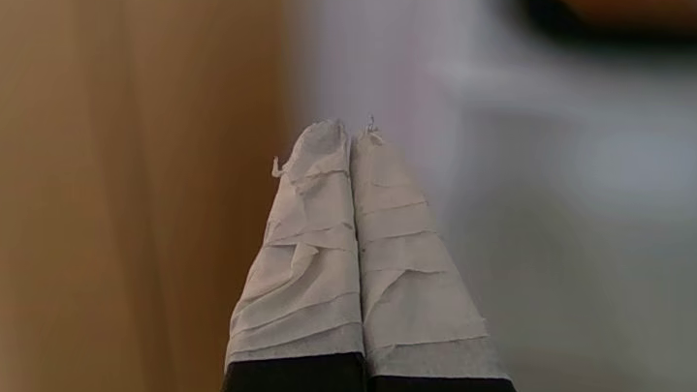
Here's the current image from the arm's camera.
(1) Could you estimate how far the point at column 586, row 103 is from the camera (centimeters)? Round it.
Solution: 71
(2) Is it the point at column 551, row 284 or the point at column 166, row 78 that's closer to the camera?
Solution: point at column 166, row 78
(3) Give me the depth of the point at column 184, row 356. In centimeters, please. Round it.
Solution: 73
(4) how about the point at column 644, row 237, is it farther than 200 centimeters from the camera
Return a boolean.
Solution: False
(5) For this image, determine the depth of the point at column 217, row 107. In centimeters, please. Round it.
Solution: 54
